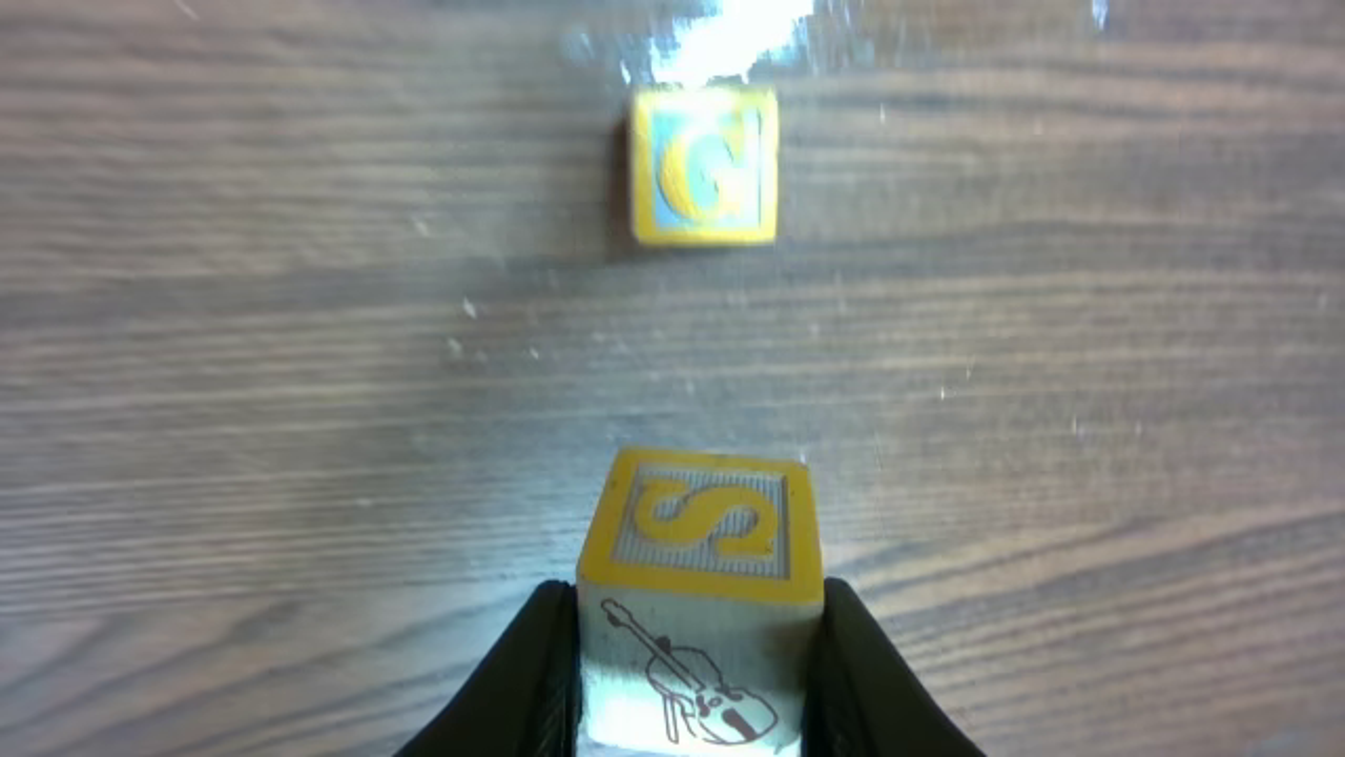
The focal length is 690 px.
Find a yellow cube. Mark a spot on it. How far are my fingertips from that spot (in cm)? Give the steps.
Where the fingertips would meet: at (669, 622), depth ≈ 9.5 cm
Yellow cube: at (702, 129), depth ≈ 13.6 cm
Forward = object depth - fingertip depth = 13.6 - 9.5 = 4.1 cm
Right of the fingertips ≈ 0.6 cm
Down from the fingertips ≈ -8.4 cm
Distance = sqrt(forward^2 + right^2 + down^2) = sqrt(4.1^2 + 0.6^2 + (-8.4)^2) = 9.4 cm
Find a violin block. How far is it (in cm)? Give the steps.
Position in the image: (698, 581)
Edge pixels: (578, 602), (822, 602)
Size in the image = 822 - 578 = 244 px
Real size ≈ 2.9 cm
Depth = focal length * real size / size in the image = 690 * 2.9 / 244 = 8.2 cm
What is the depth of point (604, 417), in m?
0.184
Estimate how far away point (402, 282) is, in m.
0.169
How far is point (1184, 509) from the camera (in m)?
0.209
